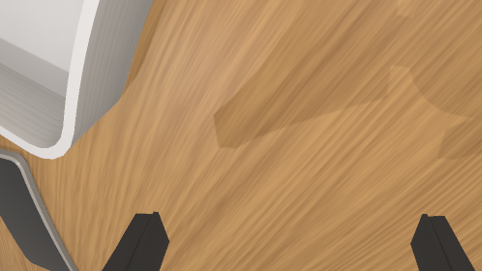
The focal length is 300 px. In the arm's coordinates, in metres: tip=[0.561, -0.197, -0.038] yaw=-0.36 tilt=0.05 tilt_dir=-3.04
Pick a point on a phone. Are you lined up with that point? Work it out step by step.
Phone: at (22, 208)
Where the gripper would land: (295, 156)
Error right in the image ~ -0.201 m
Error up in the image ~ -0.044 m
Image right, in the arm's axes = (cos(yaw), sin(yaw)) = (cos(-0.36), sin(-0.36)) = (0.936, -0.352)
Image up, in the arm's axes = (-sin(yaw), cos(yaw)) = (0.352, 0.936)
Move = error right * image right + error up * image up = -0.201 * (0.936, -0.352) + (-0.044) * (0.352, 0.936) = (-0.204, 0.030) m
New position = tip + move = (0.561, -0.197) + (-0.204, 0.030) = (0.357, -0.167) m
Length of the move = sqrt((-0.204)**2 + 0.030**2) = 0.206 m
Lined up (within 0.02 m)? 0.206 >= 0.02, so no
